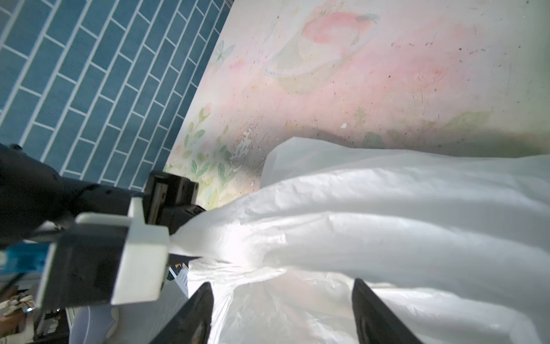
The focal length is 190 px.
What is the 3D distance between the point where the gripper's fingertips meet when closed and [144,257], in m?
0.069

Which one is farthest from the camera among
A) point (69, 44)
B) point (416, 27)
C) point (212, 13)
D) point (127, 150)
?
point (212, 13)

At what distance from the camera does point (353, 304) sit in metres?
0.091

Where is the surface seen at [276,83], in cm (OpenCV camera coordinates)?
(-0.8, -22.3, 48.4)

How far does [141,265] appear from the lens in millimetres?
99

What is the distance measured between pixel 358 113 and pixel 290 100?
0.162 metres

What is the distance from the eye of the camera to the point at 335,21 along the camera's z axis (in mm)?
433

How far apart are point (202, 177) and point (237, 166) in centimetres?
13.4

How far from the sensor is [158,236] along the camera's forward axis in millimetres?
108

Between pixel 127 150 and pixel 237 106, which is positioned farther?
pixel 127 150

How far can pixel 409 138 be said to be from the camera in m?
0.296

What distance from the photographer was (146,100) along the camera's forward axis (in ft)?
2.057

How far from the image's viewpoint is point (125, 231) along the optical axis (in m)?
0.103

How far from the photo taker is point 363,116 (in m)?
0.343

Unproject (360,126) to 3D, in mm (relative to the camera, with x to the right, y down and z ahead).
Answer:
(143, -85, 341)

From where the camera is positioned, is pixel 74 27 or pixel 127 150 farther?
pixel 127 150

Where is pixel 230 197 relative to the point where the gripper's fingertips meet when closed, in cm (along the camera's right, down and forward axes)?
(-11.6, -0.9, 37.3)

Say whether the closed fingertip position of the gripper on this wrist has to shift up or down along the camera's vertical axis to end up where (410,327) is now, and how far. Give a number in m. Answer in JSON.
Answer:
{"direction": "down", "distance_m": 0.110}

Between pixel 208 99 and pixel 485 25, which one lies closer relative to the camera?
pixel 485 25

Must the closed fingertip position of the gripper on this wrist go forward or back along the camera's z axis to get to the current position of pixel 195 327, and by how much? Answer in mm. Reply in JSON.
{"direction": "back", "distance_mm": 20}

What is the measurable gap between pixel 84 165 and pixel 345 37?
2.453 feet

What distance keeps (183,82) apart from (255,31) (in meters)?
0.310

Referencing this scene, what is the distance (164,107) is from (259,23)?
1.334ft

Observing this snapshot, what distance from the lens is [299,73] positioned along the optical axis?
0.451 m

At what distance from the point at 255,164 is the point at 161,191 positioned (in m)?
0.287

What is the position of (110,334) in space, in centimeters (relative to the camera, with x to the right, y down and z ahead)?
(-50.6, 43.2, 57.4)

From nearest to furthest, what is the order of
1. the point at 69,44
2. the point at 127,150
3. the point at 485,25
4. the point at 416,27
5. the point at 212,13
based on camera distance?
the point at 485,25
the point at 416,27
the point at 69,44
the point at 127,150
the point at 212,13
